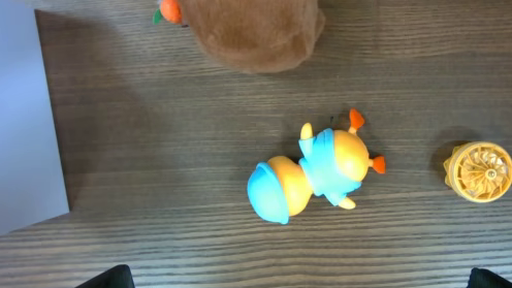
To put the yellow toy at pixel (478, 166) on the opposite side of the brown plush toy at pixel (251, 14) in the camera's view, should it be moved left or right?
Answer: left
If the yellow toy at pixel (478, 166) and the brown plush toy at pixel (251, 14) swapped places, which one would move rightward in the picture, the yellow toy at pixel (478, 166) or the brown plush toy at pixel (251, 14)?
Answer: the brown plush toy
